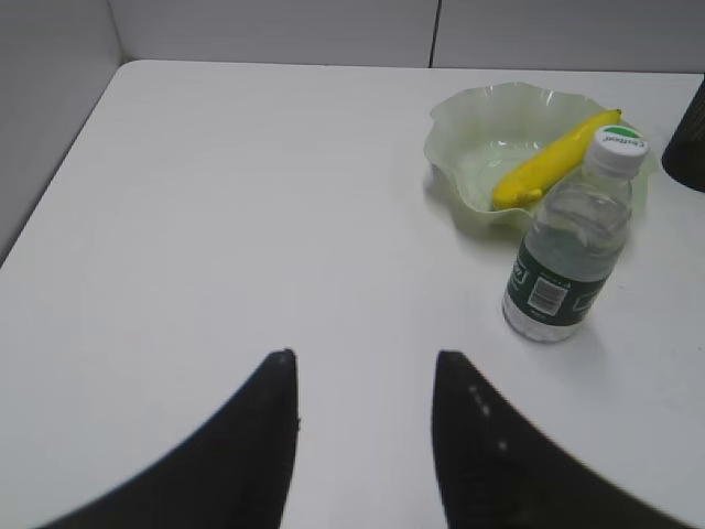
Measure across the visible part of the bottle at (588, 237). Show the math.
Physical size ≈ 5.6 cm
Opposite edges: (537, 212), (619, 253)
Size in pixels = √((619 − 537)² + (253 − 212)²) = 92 px
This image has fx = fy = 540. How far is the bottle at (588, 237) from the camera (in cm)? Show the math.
Distance = focal length × physical size / size in pixels = 540 × 5.6 / 92 = 32.9 cm
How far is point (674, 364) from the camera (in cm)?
40.5
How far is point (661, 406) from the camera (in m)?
0.380
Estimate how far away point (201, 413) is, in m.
0.366
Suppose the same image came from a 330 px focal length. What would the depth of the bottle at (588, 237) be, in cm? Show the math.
Distance = focal length × physical size / size in pixels = 330 × 5.6 / 92 = 20.1 cm
